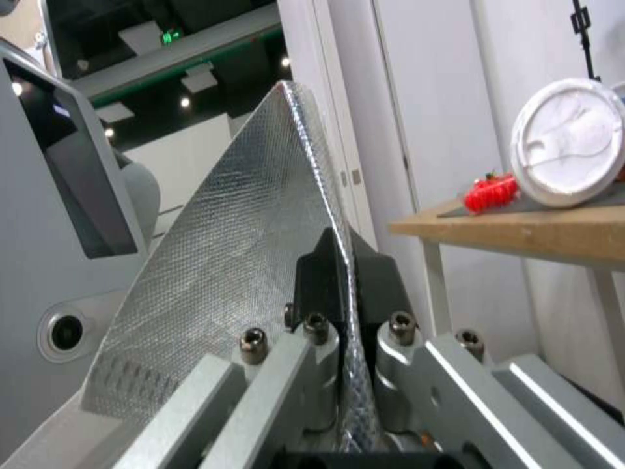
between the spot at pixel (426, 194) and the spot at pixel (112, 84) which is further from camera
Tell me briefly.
That's the spot at pixel (112, 84).
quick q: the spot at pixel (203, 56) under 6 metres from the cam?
yep
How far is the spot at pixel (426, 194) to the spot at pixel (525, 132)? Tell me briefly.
It's about 1.06 metres.
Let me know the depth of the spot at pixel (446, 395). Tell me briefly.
0.07 metres from the camera.
